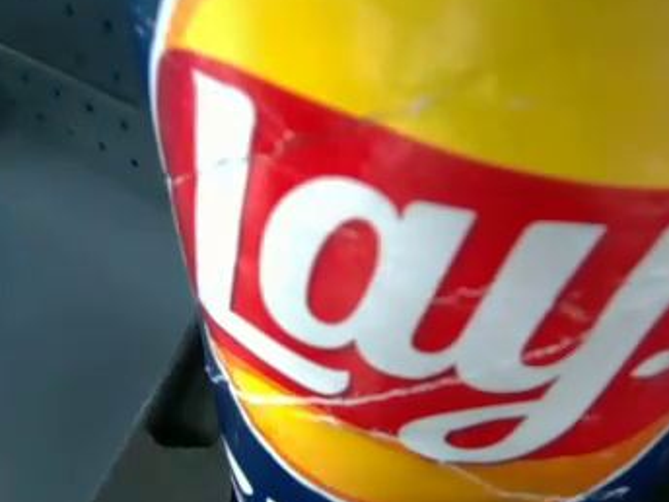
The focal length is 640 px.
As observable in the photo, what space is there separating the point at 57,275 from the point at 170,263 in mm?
57

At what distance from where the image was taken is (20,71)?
0.39 metres

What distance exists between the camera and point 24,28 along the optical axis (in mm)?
363

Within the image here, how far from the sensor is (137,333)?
307 millimetres

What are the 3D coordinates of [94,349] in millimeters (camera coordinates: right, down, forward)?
(-113, 46, 300)

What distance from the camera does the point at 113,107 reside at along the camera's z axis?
353mm

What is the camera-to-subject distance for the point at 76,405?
0.911ft

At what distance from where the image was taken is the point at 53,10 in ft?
1.11

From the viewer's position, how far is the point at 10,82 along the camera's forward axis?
0.40 metres

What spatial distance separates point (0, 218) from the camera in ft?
1.18

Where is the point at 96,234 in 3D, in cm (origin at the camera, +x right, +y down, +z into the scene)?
(-13.3, -0.9, 35.6)

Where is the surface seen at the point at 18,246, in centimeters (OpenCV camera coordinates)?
(-17.1, -0.3, 34.6)

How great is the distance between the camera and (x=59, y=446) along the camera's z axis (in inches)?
10.40
